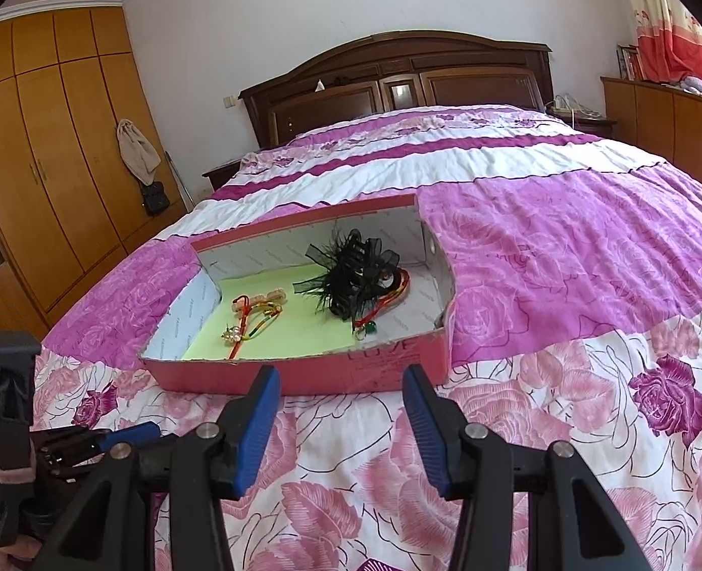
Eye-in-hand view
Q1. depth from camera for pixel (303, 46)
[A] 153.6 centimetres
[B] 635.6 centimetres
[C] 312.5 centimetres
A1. [A] 153.6 centimetres

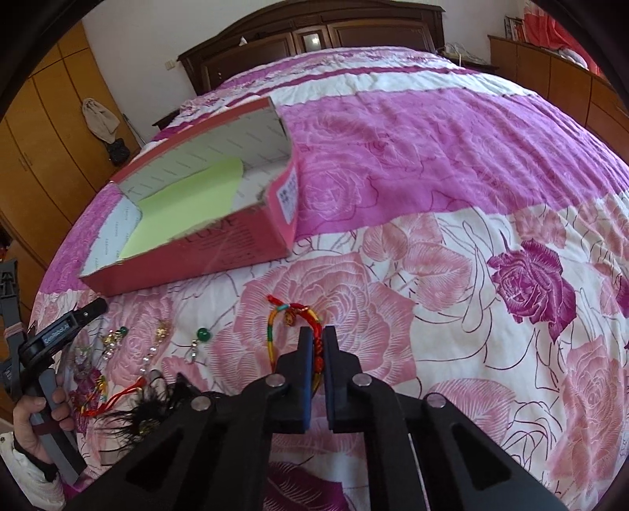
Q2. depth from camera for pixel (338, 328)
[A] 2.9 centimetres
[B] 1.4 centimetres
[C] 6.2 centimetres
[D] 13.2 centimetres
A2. [D] 13.2 centimetres

